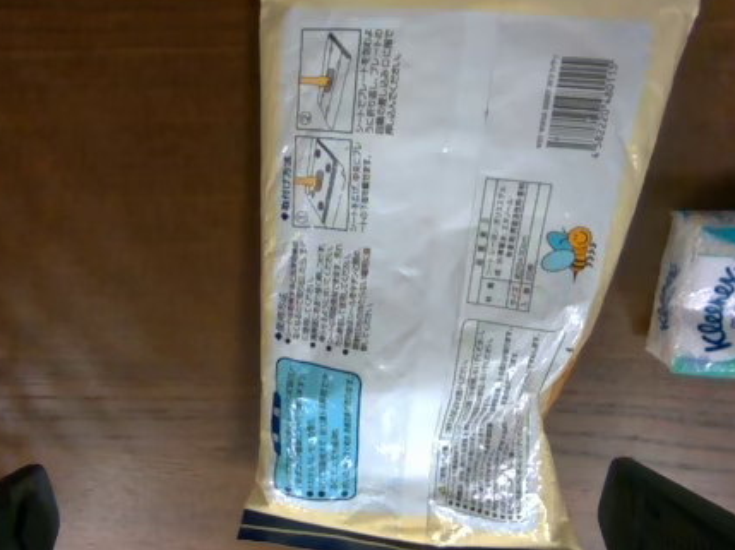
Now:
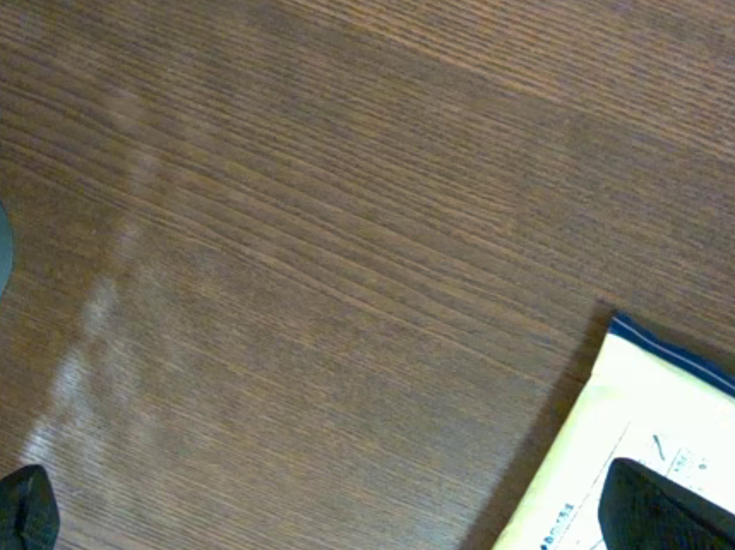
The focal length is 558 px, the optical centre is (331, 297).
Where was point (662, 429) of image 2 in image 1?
[334, 22]
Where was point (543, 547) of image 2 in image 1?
[284, 215]
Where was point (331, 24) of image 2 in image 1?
out of view
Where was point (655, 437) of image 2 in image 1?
[331, 36]
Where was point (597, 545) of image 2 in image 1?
[329, 188]
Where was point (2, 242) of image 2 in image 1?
out of view
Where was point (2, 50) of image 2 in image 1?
out of view
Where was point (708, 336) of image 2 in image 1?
out of view
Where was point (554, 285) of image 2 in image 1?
out of view
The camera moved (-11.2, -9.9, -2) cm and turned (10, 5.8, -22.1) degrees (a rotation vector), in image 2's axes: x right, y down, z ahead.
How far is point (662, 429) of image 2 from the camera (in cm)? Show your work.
Match in image 1: (334, 22)
Lens distortion: small
Without the rotation = (334, 22) rotated by (-10, -5.8, 22.1) degrees = (359, 142)
Disparity in x = 359 − 662 = -303 px
Pixels from centre = 359 − 331 = 28 px
Depth = (focal length × move right − pixels from centre × move ahead) ÷ disparity = (558 × (-11.2) − 28 × (-2)) ÷ (-303) = (-6249.6 − (-56)) ÷ (-303) = -6193.6 ÷ (-303) = 20.4 cm
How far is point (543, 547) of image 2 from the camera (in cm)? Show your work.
Match in image 1: (284, 215)
Lens distortion: small
Without the rotation = (284, 215) rotated by (-10, -5.8, 22.1) degrees = (245, 288)
Disparity in x = 245 − 543 = -298 px
Pixels from centre = 245 − 331 = -86 px
Depth = (focal length × move right − pixels from centre × move ahead) ÷ disparity = (558 × (-11.2) − (-86) × (-2)) ÷ (-298) = (-6249.6 − 172) ÷ (-298) = -6421.6 ÷ (-298) = 21.5 cm
